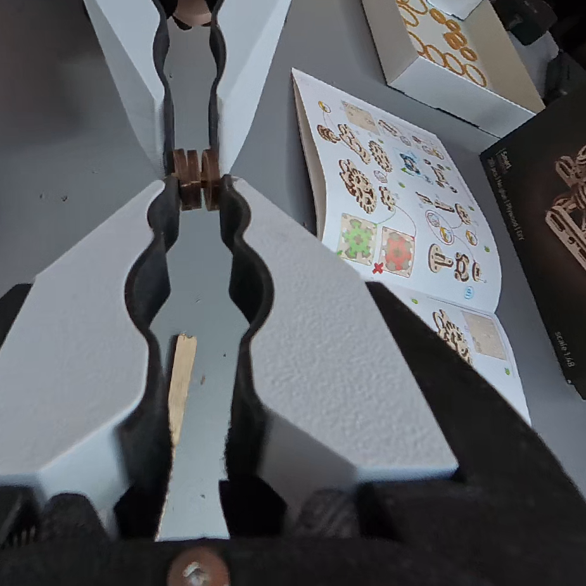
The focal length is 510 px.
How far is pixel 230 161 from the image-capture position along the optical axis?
0.510 ft

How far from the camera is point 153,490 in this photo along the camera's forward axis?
7.00 inches

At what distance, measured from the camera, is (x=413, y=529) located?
0.214 feet

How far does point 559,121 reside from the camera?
1.286ft

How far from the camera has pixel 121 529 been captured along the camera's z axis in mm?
170

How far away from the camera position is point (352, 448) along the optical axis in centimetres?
7.2

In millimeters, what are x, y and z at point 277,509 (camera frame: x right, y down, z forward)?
(-10, 79, 207)

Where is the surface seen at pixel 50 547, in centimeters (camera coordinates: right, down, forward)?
(-2.6, 2.6, 5.3)

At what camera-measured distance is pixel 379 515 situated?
0.220 feet

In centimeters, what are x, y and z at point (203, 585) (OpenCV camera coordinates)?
(-1.0, 2.9, 5.6)

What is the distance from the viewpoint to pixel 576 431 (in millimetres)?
352

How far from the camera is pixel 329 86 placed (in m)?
0.36
